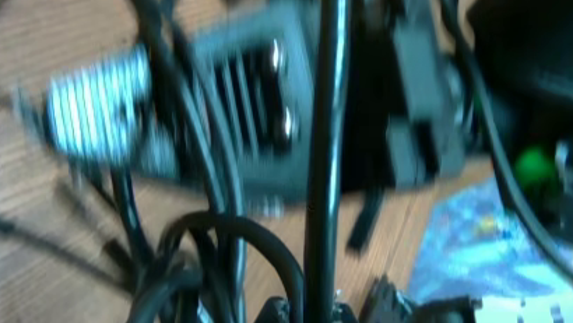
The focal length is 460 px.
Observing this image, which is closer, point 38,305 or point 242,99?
point 242,99

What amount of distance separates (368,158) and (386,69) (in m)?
0.027

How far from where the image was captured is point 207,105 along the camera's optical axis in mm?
128

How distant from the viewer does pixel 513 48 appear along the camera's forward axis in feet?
0.567

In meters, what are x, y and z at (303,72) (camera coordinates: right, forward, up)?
(0.006, 0.138, 0.027)

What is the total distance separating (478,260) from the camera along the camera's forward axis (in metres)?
1.003

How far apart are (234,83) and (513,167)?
0.464 ft

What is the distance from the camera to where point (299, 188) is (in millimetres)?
134

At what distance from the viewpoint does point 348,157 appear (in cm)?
13.8

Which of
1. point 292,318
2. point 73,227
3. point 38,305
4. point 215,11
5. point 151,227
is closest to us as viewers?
point 292,318

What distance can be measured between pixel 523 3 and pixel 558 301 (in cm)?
30.6

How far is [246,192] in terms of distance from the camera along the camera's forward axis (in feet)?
0.437

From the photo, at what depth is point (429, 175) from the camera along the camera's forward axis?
0.419ft

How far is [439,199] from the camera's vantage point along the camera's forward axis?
0.975m

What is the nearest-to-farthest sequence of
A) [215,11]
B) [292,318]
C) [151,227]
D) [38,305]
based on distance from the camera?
[292,318]
[38,305]
[151,227]
[215,11]

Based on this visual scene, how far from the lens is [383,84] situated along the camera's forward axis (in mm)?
133

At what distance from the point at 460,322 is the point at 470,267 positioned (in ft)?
2.244

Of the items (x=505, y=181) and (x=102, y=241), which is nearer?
(x=505, y=181)

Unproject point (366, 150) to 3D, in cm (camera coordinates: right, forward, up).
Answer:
(2.4, 13.2, 0.3)

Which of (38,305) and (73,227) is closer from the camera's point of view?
(38,305)

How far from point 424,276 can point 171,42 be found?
1.068 m

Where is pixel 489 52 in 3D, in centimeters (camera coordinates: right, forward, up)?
(8.3, 18.0, 4.5)

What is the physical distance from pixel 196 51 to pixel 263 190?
4.4 centimetres
